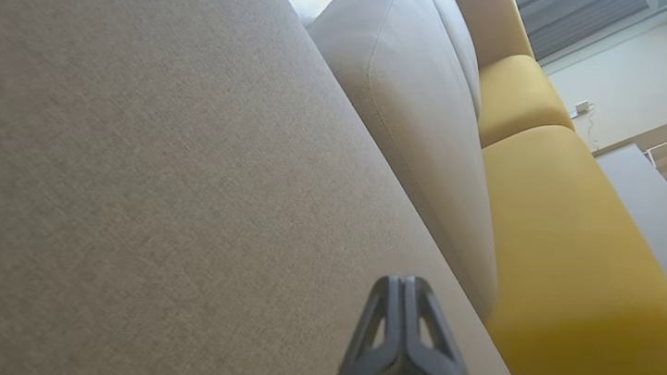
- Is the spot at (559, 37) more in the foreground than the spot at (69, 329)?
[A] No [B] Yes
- [A] No
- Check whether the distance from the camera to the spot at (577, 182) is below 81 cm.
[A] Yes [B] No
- [B] No
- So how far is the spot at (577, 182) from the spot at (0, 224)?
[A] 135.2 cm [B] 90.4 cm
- [A] 135.2 cm
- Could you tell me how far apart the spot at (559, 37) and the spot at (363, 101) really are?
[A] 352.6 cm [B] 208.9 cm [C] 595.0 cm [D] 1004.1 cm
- [A] 352.6 cm
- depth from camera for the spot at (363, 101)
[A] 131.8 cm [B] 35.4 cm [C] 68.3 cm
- [C] 68.3 cm
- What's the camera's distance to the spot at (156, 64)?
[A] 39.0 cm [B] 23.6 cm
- [B] 23.6 cm
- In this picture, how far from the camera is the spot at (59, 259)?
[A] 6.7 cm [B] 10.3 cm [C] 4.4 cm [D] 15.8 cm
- [D] 15.8 cm
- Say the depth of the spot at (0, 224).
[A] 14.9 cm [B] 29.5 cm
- [A] 14.9 cm
